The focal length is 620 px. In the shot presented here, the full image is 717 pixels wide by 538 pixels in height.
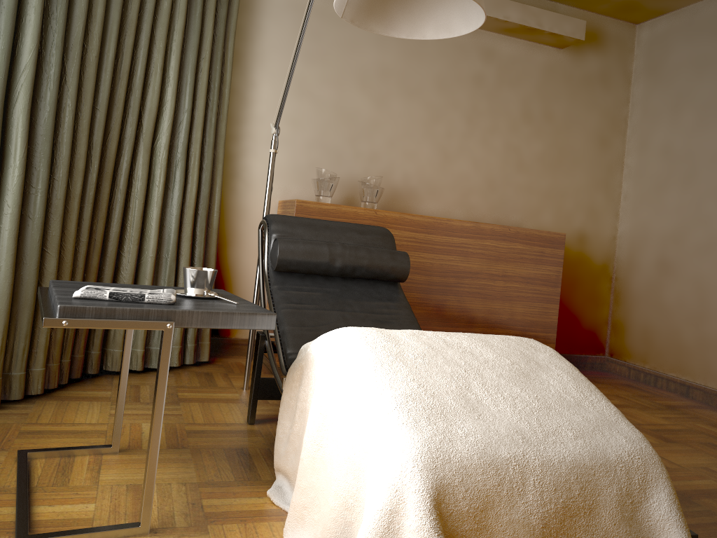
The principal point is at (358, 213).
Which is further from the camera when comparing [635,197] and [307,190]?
[635,197]

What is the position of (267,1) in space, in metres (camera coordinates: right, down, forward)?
(-0.52, -1.22, 3.55)

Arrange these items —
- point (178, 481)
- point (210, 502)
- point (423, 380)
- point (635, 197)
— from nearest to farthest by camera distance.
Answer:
point (423, 380) → point (210, 502) → point (178, 481) → point (635, 197)

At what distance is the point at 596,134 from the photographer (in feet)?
14.2

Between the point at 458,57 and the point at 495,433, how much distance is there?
3128 millimetres

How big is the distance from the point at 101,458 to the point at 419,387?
1113 millimetres

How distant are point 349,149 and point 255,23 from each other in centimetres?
90

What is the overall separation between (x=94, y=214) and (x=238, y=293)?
108 cm

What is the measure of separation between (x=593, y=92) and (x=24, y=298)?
371cm

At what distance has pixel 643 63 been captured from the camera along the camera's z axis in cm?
436

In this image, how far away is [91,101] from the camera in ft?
8.12

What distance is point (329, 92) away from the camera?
3673mm

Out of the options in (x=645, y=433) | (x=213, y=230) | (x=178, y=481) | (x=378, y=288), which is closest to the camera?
(x=178, y=481)

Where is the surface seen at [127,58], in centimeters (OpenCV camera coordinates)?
(-99, -66, 266)

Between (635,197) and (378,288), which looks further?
(635,197)

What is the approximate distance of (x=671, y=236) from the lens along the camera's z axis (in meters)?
3.96

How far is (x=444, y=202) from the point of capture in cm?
393

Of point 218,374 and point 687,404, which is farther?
point 687,404

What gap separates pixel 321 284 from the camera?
2.44 meters

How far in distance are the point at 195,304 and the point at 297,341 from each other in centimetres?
58

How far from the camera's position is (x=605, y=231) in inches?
172

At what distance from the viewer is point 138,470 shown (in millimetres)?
1787

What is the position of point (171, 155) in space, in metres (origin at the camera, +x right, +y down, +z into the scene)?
(-0.90, -0.28, 2.97)
